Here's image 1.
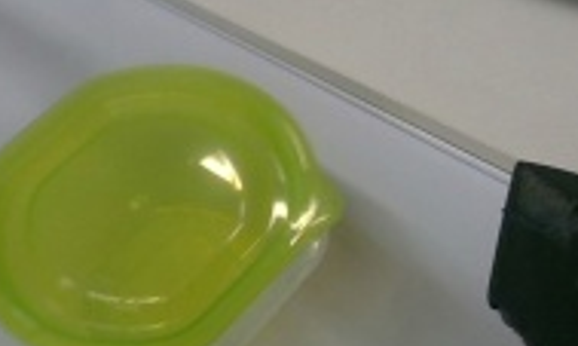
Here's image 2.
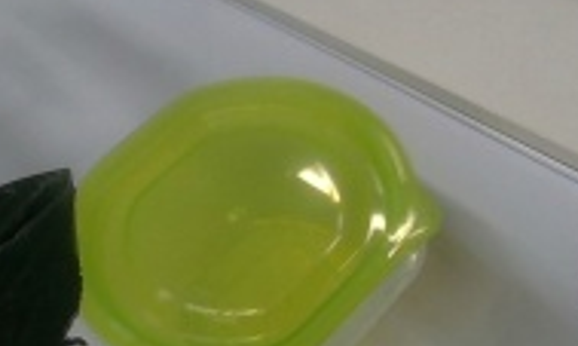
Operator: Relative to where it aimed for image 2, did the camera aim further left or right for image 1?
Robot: right
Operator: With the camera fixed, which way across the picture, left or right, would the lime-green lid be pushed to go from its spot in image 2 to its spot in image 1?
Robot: left
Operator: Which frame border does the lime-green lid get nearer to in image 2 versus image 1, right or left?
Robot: right
